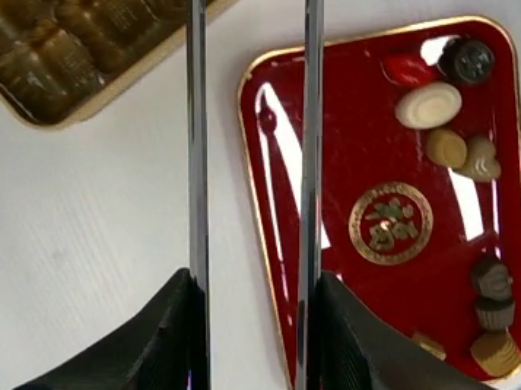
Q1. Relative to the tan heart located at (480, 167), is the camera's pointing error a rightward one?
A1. no

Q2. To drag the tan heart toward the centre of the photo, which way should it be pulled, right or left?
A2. left

